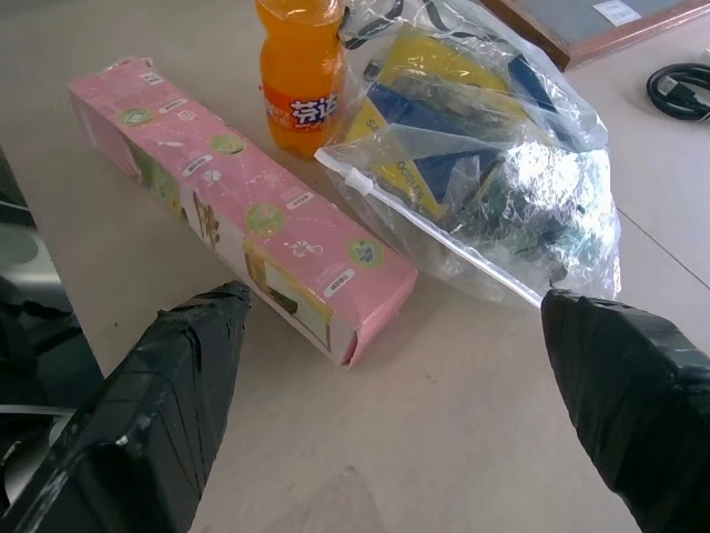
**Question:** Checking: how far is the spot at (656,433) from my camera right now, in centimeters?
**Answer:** 6

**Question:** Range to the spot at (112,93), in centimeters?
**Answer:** 31

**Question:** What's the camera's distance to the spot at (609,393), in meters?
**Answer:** 0.08

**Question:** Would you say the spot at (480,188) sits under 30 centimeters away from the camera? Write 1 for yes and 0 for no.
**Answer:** 1

